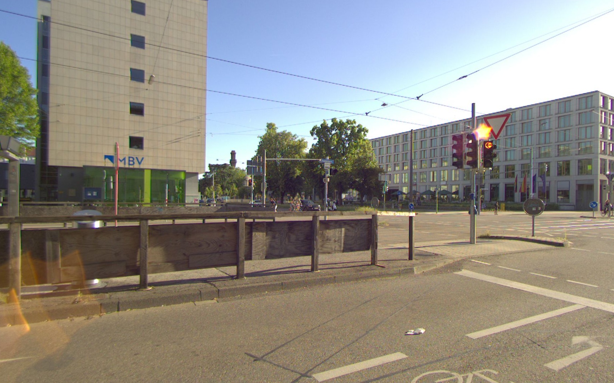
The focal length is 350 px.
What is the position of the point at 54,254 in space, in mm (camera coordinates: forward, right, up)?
(4580, -3245, -784)

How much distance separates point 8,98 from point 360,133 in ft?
167

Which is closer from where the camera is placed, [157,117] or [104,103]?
[104,103]

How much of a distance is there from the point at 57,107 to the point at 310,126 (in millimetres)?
41444

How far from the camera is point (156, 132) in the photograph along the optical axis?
122ft

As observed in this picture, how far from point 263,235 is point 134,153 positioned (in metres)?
34.6

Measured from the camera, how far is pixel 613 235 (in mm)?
14222

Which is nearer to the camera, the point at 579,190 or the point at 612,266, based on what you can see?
the point at 612,266

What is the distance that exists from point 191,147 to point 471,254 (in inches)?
1365

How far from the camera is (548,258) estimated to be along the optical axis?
8.59m

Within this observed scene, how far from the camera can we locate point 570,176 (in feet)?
237

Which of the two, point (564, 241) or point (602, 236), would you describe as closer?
point (564, 241)

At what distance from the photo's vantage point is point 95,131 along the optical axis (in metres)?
34.4

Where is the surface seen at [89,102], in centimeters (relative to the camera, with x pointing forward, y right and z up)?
(3421, -2079, 816)

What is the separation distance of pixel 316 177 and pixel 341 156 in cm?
764

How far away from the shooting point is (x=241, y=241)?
5.80 metres

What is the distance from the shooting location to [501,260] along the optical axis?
8.15 metres

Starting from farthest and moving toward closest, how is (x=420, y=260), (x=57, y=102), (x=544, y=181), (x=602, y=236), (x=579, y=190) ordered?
(x=544, y=181) > (x=579, y=190) > (x=57, y=102) > (x=602, y=236) > (x=420, y=260)

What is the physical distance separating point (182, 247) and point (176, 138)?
35.4m

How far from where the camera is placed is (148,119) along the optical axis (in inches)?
1445

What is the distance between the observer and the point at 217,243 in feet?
18.5

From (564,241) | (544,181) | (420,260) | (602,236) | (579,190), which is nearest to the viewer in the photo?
(420,260)

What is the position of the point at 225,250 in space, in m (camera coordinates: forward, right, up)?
(5.66, -1.30, -0.91)
